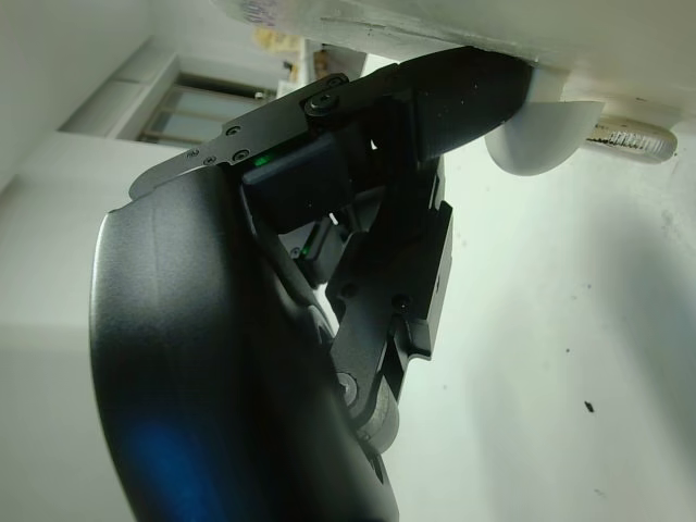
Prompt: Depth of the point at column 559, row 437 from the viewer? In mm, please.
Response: ~134 millimeters.

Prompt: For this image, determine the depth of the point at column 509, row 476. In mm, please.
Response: ~159 millimeters.

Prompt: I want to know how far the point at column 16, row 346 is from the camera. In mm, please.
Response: ~1767 millimeters.

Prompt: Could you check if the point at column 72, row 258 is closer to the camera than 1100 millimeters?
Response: No.

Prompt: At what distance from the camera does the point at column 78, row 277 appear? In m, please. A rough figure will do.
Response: ~2.09 meters.

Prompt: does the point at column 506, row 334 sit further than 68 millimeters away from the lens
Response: Yes.

